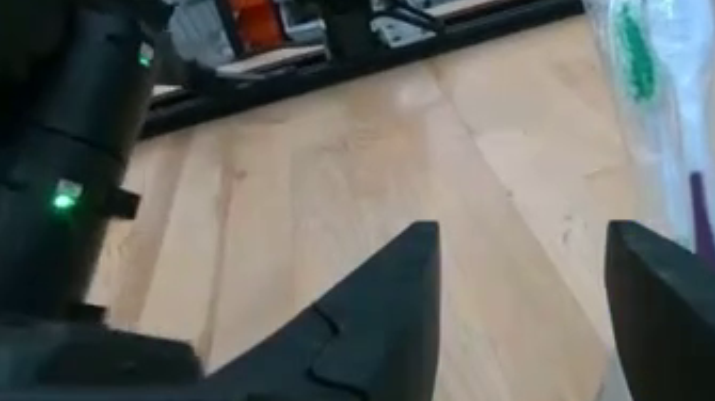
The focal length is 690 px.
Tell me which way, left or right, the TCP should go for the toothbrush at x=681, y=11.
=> Right
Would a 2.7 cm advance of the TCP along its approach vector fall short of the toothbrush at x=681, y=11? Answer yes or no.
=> Yes
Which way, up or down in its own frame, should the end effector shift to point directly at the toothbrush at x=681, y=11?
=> Up
